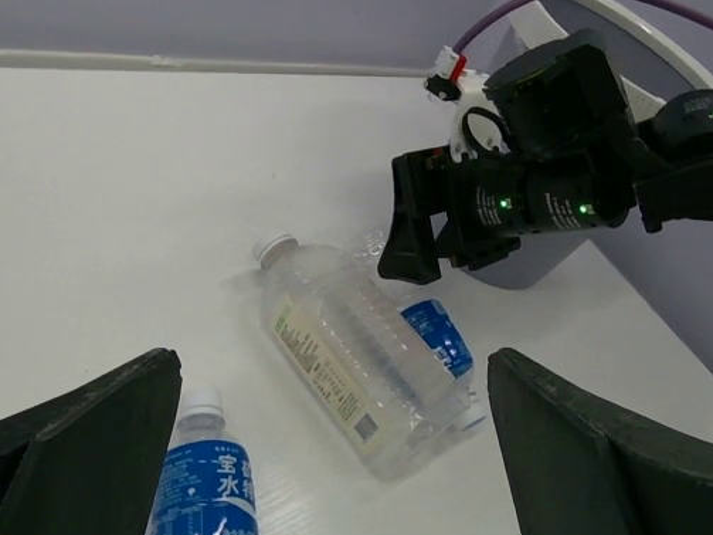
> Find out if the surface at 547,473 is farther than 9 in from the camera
No
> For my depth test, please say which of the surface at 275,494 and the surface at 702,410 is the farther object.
The surface at 702,410
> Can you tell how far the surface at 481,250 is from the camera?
17.1 in
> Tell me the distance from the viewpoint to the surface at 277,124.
27.6 in
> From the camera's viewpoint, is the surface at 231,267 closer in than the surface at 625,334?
Yes
